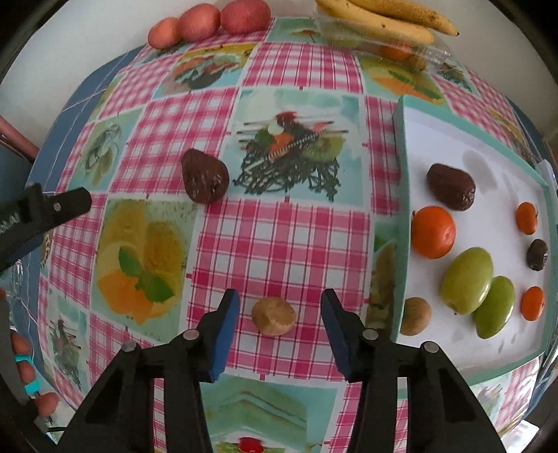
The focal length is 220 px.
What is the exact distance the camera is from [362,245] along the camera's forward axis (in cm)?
14.2

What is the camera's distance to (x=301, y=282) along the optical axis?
0.460 ft

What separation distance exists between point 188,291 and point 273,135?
141 mm

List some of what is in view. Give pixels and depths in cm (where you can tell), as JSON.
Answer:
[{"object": "biggest", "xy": [432, 231], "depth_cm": 10.8}, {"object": "small tan round fruit", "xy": [274, 316], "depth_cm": 11.7}, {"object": "dark brown fruit", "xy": [205, 176], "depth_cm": 13.4}, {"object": "white tray", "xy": [453, 128]}]

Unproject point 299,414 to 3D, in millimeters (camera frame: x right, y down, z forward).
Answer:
(16, 130, 119)

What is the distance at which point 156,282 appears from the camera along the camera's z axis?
0.484 ft

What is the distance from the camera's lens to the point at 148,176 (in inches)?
6.60

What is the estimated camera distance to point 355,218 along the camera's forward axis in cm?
14.5

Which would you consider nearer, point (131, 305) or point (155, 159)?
point (131, 305)

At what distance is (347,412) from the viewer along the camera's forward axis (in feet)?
0.38

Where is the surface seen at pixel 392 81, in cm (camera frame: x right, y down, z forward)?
(12.8, -17.8, 16.5)

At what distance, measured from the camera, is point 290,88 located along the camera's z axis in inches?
6.67

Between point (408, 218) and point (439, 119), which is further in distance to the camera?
point (439, 119)

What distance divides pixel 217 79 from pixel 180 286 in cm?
21.6

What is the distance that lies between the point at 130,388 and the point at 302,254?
124 millimetres

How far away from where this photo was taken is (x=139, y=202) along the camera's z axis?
0.532ft

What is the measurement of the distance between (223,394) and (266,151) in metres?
0.19

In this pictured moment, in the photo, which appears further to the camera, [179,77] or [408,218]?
[179,77]
